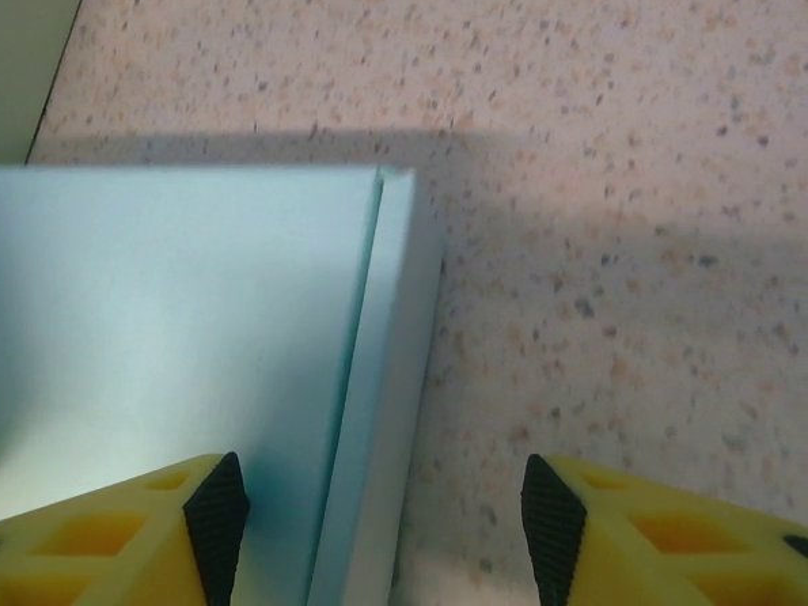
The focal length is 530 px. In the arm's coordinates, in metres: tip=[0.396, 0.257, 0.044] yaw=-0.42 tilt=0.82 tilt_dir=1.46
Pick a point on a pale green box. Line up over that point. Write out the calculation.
Pale green box: pixel (7, 4)
Going straight down, the gripper lands at: (388, 482)
Gap right in the picture: about -0.143 m
Gap up in the picture: about 0.159 m
Picture right, in the arm's axes = (cos(yaw), sin(yaw)) = (cos(-0.42), sin(-0.42)) = (0.913, -0.408)
Picture up, in the arm's axes = (-sin(yaw), cos(yaw)) = (0.408, 0.913)
Move = gap right * picture right + gap up * picture up = -0.143 * (0.913, -0.408) + 0.159 * (0.408, 0.913) = (-0.066, 0.204) m
New position = tip + move = (0.396, 0.257) + (-0.066, 0.204) = (0.330, 0.461) m
Distance to move = sqrt((-0.066)^2 + 0.204^2) = 0.214 m
Lined up to begin with (within 0.02 m)? 0.214 >= 0.02, so no
